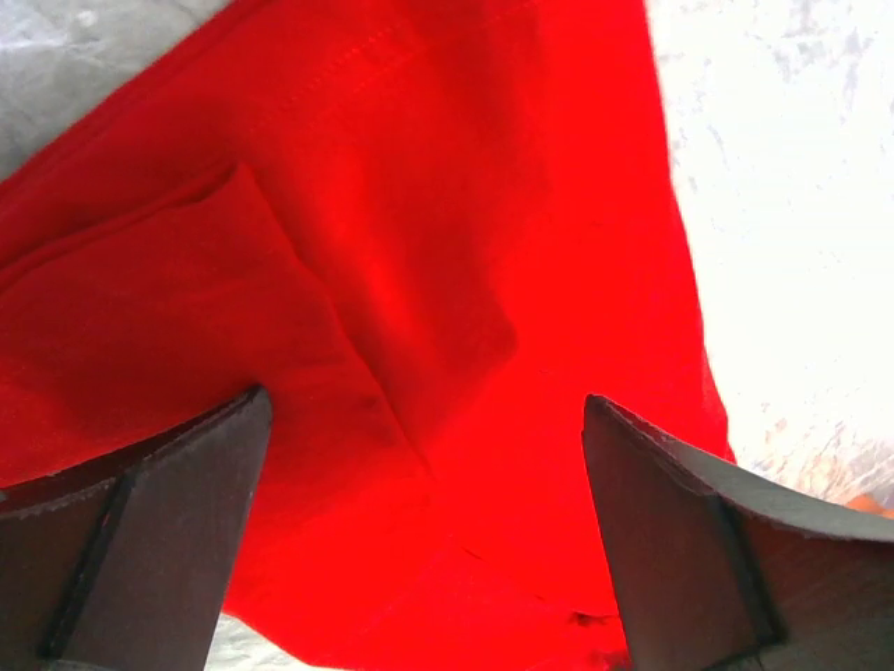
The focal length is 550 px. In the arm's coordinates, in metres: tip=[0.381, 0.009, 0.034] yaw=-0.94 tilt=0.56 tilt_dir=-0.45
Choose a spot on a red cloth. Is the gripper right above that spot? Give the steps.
Red cloth: pixel (393, 213)
Going straight down, the gripper lands at: (395, 366)
Error right in the picture ~ 0.003 m
Error up in the picture ~ 0.048 m
Picture right, in the arm's axes = (cos(yaw), sin(yaw)) = (cos(-0.94), sin(-0.94)) = (0.590, -0.808)
Picture up, in the arm's axes = (-sin(yaw), cos(yaw)) = (0.808, 0.590)
Move = error right * picture right + error up * picture up = 0.003 * (0.590, -0.808) + 0.048 * (0.808, 0.590) = (0.041, 0.026) m
Target = tip + move = (0.381, 0.009) + (0.041, 0.026) = (0.422, 0.035) m
Length of the move = sqrt(0.041**2 + 0.026**2) = 0.049 m
Lined up (within 0.02 m)? 0.049 >= 0.02, so no
